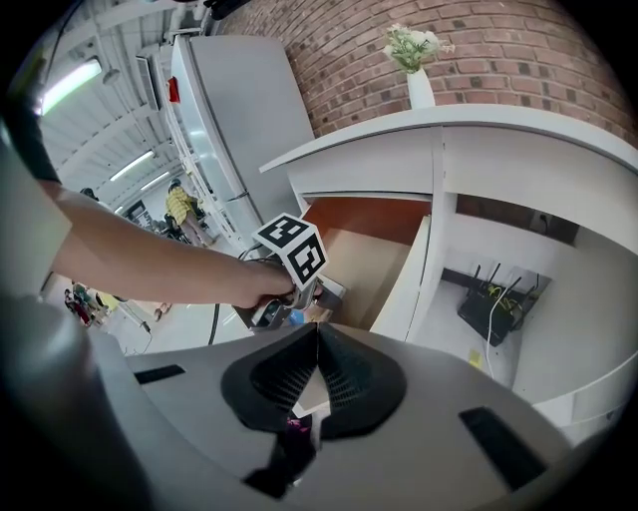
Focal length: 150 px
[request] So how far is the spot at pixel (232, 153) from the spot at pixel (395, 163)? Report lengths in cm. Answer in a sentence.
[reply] The distance from the spot at pixel (232, 153) to the spot at pixel (395, 163) is 63.8 cm.
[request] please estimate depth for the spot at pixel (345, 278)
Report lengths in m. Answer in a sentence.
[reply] In camera coordinates, the spot at pixel (345, 278) has a depth of 0.344 m.
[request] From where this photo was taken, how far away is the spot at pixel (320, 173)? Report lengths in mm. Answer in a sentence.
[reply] The z-distance from the camera to the spot at pixel (320, 173) is 270 mm.
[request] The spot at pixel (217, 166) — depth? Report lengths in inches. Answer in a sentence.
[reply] Looking through the camera, the spot at pixel (217, 166) is about 20.4 in away.
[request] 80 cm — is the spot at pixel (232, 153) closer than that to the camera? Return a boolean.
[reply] true
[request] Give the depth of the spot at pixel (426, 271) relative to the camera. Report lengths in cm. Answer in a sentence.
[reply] The spot at pixel (426, 271) appears at a camera distance of 23.1 cm.
